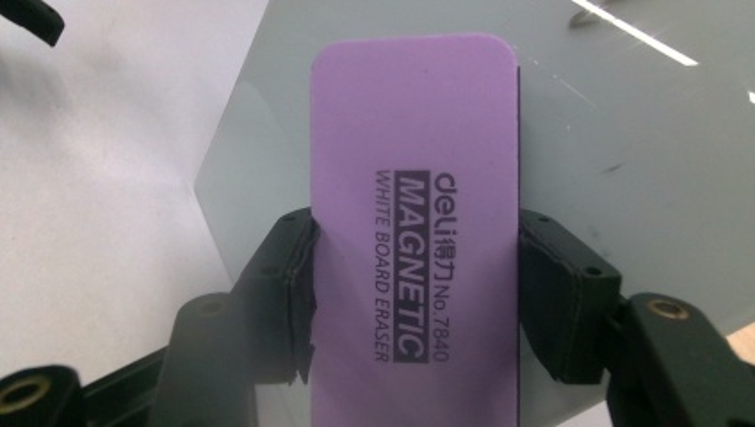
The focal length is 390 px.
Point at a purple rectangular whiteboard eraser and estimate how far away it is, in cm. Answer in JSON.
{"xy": [415, 96], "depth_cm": 8.4}
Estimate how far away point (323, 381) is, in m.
0.09
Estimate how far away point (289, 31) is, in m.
0.18
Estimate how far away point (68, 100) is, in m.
0.28
